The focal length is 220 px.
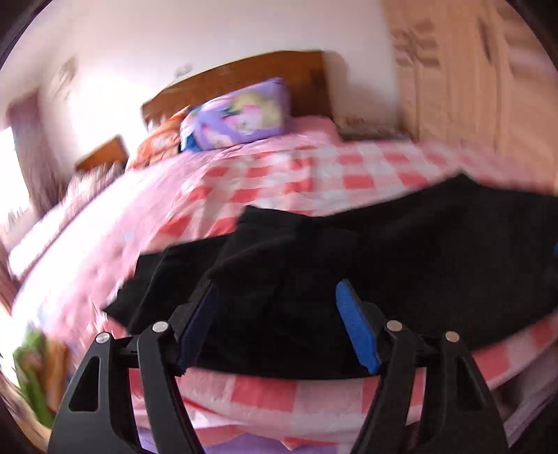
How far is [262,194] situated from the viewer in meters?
0.39

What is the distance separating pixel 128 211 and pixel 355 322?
3.045 ft

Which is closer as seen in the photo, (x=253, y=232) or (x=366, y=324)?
(x=366, y=324)

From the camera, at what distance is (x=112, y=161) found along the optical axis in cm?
208.1

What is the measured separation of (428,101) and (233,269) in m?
1.47

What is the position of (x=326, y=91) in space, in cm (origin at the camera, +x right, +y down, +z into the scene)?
(36.9, -106.3, 137.1)

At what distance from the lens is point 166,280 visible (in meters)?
0.22

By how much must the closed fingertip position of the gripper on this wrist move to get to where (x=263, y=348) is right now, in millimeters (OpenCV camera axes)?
(-11, 58, 23)

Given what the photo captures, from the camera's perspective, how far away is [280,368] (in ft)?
0.48

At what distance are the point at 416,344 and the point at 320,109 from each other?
1.70 meters

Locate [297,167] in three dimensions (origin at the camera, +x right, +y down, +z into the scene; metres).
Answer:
(0.042, -0.138, 0.451)

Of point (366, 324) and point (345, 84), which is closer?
point (366, 324)

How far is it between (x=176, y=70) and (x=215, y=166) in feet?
5.68

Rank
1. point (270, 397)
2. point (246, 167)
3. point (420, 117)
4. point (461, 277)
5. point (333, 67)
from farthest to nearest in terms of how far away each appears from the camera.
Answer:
point (333, 67) → point (420, 117) → point (246, 167) → point (461, 277) → point (270, 397)

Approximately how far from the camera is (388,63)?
1153 mm

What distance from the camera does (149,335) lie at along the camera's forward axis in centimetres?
6.3

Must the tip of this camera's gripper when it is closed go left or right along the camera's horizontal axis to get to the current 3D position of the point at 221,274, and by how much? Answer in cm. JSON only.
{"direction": "left", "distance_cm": 5.2}

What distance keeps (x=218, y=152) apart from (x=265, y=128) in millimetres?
284

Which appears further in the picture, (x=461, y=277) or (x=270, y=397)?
(x=461, y=277)

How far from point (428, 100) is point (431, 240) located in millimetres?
1312

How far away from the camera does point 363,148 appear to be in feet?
1.56

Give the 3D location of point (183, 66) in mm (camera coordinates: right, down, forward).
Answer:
(-843, -1476, 1374)

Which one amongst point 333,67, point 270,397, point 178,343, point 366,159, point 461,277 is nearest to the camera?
point 178,343

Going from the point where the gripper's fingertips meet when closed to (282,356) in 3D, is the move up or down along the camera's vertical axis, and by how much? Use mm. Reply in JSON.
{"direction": "down", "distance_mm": 63}

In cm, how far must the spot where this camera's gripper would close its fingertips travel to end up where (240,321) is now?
6.2

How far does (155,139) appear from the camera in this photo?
126.7 centimetres

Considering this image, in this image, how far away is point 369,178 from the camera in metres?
0.36
